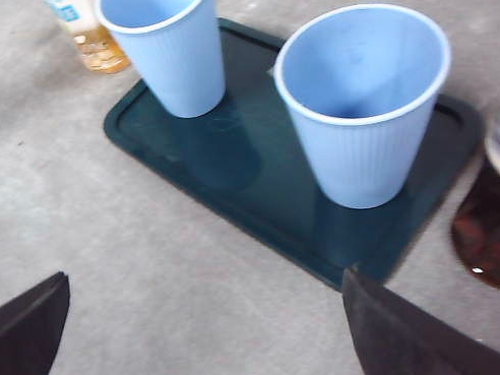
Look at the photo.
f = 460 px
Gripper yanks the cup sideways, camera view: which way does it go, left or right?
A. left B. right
A.

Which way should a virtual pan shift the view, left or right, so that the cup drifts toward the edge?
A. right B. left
B.

